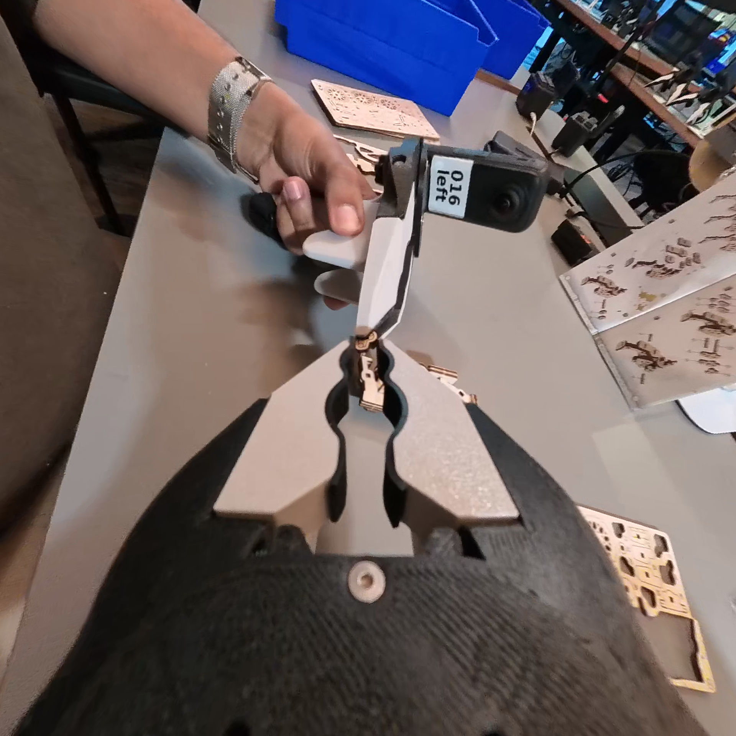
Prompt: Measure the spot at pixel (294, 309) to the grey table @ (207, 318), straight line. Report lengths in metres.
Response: approx 0.059 metres

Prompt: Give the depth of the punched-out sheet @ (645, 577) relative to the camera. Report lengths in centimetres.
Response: The camera is 21.8 centimetres from the punched-out sheet @ (645, 577).

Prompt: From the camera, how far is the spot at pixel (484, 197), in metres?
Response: The spot at pixel (484, 197) sits about 0.222 metres away.

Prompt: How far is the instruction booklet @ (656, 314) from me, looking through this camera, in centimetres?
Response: That's 30.7 centimetres.

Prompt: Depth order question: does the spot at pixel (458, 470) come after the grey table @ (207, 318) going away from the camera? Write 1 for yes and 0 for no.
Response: 0

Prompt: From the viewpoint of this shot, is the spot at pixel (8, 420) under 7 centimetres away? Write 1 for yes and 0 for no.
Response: 0

